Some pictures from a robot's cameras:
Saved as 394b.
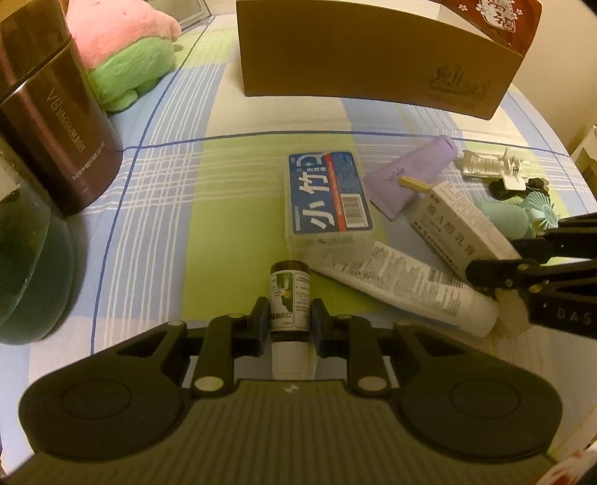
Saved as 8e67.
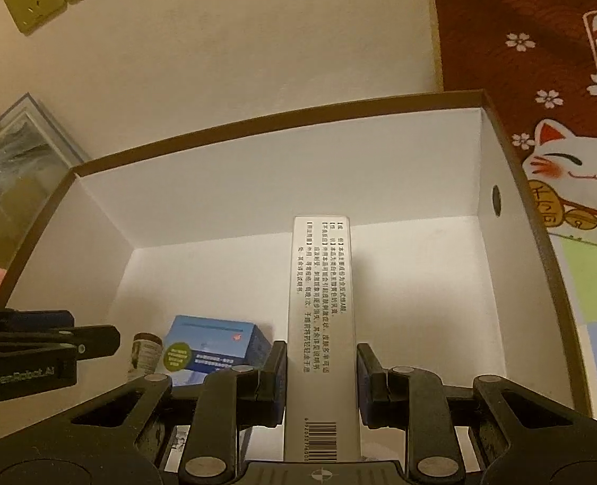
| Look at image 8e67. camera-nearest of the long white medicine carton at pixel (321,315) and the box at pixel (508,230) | the long white medicine carton |
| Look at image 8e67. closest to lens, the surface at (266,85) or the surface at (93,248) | the surface at (93,248) |
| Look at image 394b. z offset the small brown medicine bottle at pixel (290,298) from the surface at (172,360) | 7.2 cm |
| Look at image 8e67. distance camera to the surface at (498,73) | 20.7 cm |
